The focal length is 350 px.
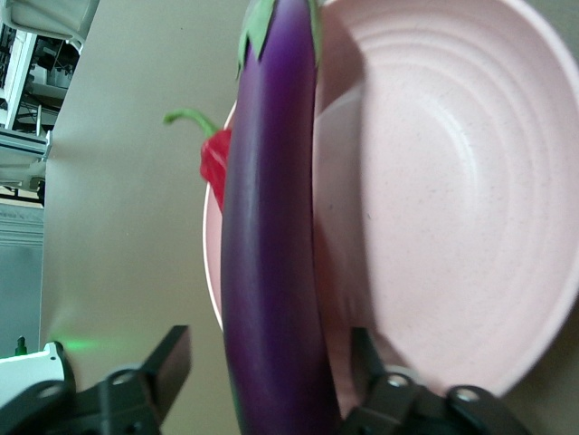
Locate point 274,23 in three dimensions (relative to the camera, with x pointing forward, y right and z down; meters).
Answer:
(0.147, -0.008, -0.084)

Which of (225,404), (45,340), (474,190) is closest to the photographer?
(474,190)

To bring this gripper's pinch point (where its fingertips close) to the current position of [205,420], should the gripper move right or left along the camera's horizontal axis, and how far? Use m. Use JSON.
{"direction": "left", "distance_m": 0.052}

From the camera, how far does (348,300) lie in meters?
0.171

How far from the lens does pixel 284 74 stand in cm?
13.9

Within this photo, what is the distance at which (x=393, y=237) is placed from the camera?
158 millimetres

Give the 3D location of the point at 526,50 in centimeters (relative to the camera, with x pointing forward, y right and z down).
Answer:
(11.8, 7.9, -5.8)

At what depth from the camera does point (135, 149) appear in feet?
1.381

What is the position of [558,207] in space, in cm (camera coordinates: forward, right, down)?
(11.4, 8.7, -0.4)

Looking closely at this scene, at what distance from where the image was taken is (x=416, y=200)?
0.500 ft

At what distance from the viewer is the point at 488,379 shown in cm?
12.3

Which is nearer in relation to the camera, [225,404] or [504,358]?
[504,358]

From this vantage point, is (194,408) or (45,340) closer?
(194,408)

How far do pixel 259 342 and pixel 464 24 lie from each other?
0.144 meters

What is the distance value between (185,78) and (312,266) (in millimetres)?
285

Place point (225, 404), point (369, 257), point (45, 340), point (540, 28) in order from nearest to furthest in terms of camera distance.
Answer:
point (540, 28)
point (369, 257)
point (225, 404)
point (45, 340)

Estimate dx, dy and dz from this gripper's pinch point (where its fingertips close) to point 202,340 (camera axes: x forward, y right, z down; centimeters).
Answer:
(10.2, -5.8, 2.8)

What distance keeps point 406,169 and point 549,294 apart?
0.237 ft

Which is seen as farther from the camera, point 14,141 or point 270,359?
point 14,141

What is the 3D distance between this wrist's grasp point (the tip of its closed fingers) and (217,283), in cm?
6.3

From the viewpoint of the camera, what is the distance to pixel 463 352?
13.0 centimetres

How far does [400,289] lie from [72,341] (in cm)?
53.2

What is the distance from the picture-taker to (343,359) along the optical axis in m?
0.167

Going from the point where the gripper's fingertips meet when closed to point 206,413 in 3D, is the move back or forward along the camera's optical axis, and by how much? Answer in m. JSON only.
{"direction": "forward", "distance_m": 0.086}

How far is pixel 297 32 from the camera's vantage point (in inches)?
5.73

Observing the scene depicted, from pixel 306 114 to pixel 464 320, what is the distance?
0.331 ft
